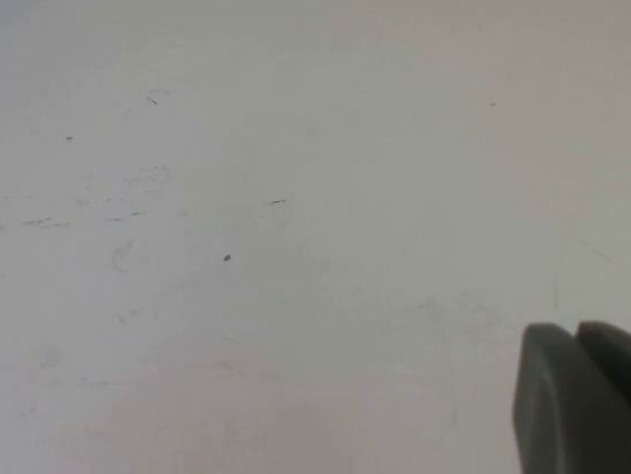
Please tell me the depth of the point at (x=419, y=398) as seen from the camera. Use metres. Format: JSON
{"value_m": 0.285}

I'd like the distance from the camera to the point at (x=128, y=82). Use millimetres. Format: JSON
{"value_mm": 535}

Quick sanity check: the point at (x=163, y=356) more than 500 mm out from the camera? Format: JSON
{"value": false}

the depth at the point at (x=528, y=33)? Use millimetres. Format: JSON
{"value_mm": 498}

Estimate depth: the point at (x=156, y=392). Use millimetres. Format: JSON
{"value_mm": 308}

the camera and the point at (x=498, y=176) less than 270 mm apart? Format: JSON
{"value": false}

